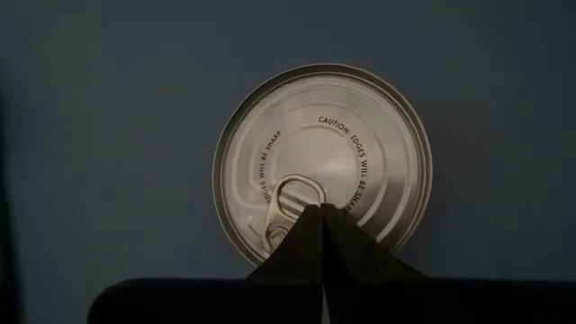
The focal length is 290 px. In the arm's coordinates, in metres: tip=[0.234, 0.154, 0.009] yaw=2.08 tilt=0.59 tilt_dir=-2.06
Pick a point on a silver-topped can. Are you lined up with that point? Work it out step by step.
Silver-topped can: at (322, 143)
Where the gripper would land: (335, 211)
Offset right in the picture ≈ 0.002 m
Offset up in the picture ≈ 0.026 m
Picture right, in the arm's axes = (cos(yaw), sin(yaw)) = (cos(2.08), sin(2.08)) = (-0.487, 0.873)
Picture up, in the arm's axes = (-sin(yaw), cos(yaw)) = (-0.873, -0.487)
Move = offset right × picture right + offset up × picture up = 0.002 × (-0.487, 0.873) + 0.026 × (-0.873, -0.487) = (-0.024, -0.011) m
Target = tip + move = (0.234, 0.154) + (-0.024, -0.011) = (0.210, 0.143) m
Distance to move = √((-0.024)² + (-0.011)²) = 0.026 m
Lined up (within 0.02 m)? 0.026 ≥ 0.02, so no
